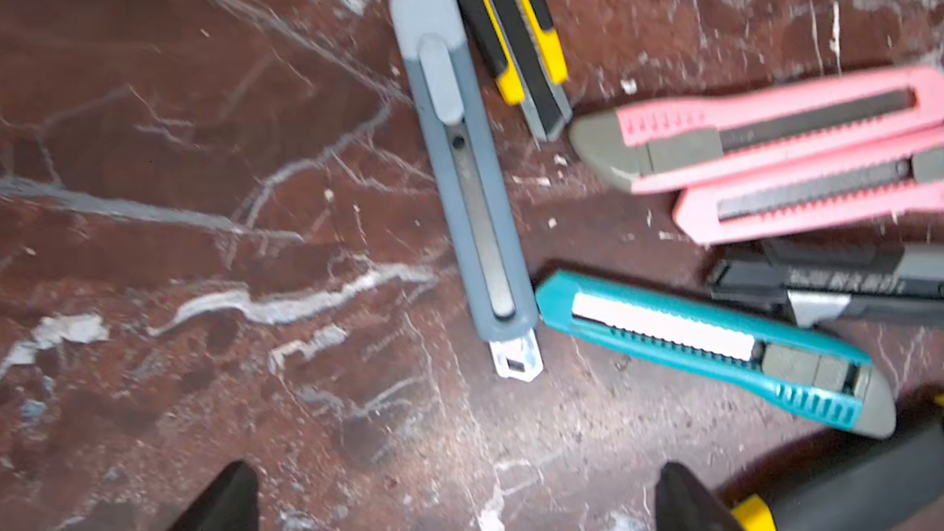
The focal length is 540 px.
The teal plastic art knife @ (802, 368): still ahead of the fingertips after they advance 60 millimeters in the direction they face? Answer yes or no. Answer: Yes.
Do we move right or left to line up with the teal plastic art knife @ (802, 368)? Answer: Right.
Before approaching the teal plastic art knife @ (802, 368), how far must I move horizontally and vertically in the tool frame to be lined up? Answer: Right: 142 millimeters / down: 78 millimeters.
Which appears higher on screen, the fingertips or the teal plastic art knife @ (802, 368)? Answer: The teal plastic art knife @ (802, 368).
